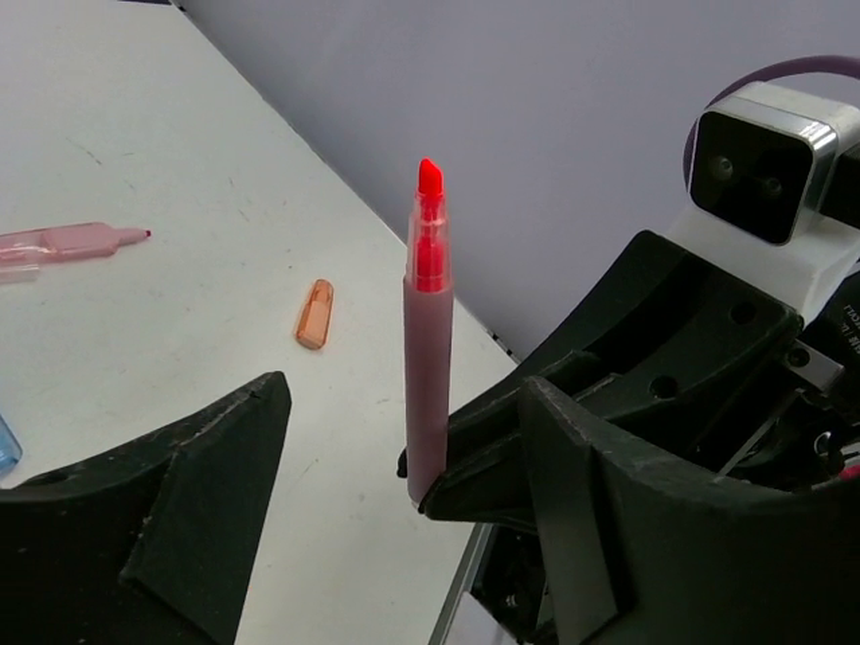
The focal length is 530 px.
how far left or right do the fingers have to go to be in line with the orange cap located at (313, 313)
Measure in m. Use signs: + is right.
-0.095
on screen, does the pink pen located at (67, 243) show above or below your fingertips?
above
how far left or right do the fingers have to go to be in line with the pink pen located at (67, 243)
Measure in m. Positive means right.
-0.248
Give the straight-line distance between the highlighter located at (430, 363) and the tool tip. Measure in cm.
2.7
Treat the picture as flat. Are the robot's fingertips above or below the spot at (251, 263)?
below
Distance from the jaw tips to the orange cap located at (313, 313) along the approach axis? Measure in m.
0.240
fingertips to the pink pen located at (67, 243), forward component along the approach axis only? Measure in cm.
19.9
